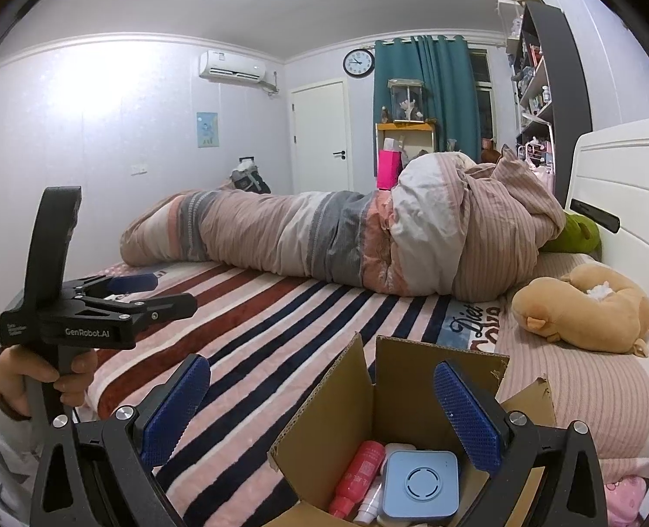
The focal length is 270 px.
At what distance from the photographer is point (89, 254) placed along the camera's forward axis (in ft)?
5.413

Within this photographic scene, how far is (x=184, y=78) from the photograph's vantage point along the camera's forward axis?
202.9 cm

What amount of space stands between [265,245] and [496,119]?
2876 millimetres

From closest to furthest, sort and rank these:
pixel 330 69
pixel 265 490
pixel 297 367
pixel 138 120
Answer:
pixel 265 490 → pixel 297 367 → pixel 138 120 → pixel 330 69

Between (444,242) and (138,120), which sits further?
(138,120)

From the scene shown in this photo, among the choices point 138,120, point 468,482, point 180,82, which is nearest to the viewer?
point 468,482

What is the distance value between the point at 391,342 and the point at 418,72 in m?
3.156

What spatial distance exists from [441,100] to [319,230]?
265.5 centimetres

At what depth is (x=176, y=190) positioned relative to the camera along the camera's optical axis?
91.81 inches

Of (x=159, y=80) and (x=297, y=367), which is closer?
(x=297, y=367)

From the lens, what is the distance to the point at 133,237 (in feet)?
2.877

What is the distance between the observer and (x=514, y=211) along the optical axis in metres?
0.479

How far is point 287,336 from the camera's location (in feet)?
1.780

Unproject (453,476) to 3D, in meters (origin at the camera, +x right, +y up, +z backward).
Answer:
(0.131, -0.207, -0.177)

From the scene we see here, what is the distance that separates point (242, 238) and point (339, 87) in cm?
309.0

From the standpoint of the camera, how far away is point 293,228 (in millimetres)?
739

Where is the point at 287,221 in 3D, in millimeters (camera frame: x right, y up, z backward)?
(-107, 121, -758)

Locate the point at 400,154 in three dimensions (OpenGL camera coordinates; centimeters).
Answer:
(80.6, 115.8, -258.2)

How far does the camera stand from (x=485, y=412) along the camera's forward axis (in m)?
0.067

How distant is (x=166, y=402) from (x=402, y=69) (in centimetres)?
334.4

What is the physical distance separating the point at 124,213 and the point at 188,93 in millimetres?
1426

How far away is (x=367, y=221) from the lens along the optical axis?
66.4 centimetres
